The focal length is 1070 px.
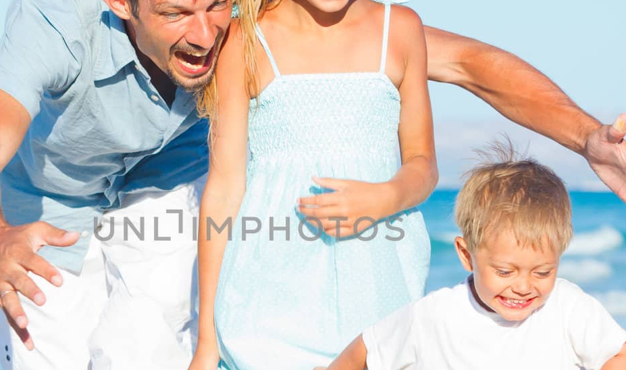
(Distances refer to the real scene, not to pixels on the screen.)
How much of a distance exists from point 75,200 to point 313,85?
1.27 m

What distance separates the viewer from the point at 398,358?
276cm

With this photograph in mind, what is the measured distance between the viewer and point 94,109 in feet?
11.3

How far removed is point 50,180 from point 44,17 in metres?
0.76

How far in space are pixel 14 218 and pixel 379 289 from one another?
64.9 inches

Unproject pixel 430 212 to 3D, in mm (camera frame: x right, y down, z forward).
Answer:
(2699, 642, 24772)

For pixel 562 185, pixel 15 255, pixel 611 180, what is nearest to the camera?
pixel 15 255

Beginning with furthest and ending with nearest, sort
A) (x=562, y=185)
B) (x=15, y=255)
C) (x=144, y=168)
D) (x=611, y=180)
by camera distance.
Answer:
(x=144, y=168)
(x=611, y=180)
(x=562, y=185)
(x=15, y=255)

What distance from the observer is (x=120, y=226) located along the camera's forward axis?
3911 millimetres

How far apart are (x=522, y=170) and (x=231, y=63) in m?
0.91

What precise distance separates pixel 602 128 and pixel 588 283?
511 inches

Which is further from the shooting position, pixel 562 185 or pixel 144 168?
pixel 144 168

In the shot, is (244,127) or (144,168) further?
(144,168)

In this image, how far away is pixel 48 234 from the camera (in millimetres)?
2123

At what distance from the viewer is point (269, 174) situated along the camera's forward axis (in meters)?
3.14

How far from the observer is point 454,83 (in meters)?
3.75

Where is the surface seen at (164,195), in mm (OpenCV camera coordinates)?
(-540, 36, 3856)

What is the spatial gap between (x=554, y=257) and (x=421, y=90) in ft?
2.66

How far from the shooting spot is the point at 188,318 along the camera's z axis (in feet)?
12.5

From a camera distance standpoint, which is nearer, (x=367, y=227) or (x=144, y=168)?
(x=367, y=227)

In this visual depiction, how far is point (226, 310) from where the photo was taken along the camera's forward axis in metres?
3.06

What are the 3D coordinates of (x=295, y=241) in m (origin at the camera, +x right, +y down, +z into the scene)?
(-0.05, 0.16, 3.08)

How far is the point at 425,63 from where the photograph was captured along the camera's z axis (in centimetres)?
331
